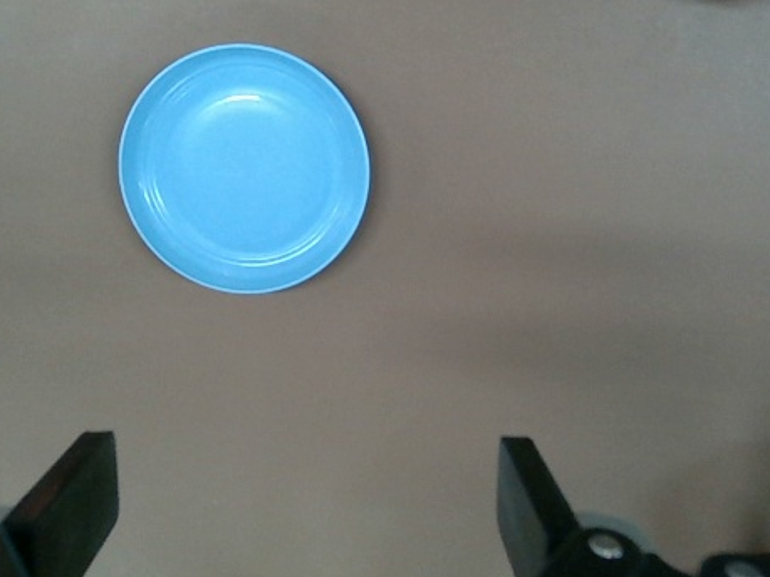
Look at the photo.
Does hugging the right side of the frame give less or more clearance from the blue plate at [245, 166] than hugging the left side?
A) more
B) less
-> A) more
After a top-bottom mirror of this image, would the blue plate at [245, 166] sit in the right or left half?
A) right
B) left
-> B) left
